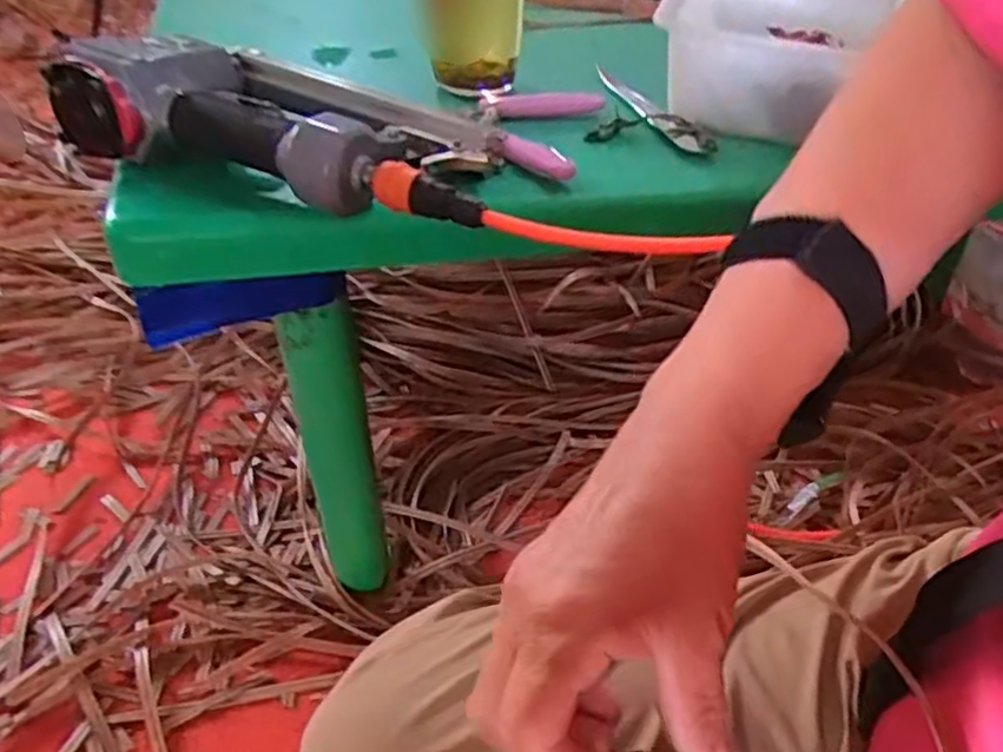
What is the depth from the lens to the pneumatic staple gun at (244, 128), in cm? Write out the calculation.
Edge pixels: (48, 62), (491, 166)
Real size parallel to the image plane ≈ 29.4 cm
Size in pixels = √((491 − 48)² + (166 − 62)²) = 455 px
Focal length ≈ 790 px
Distance from the camera = focal length × real size / size in pixels = 790 × 29.4 / 455 = 51.0 cm
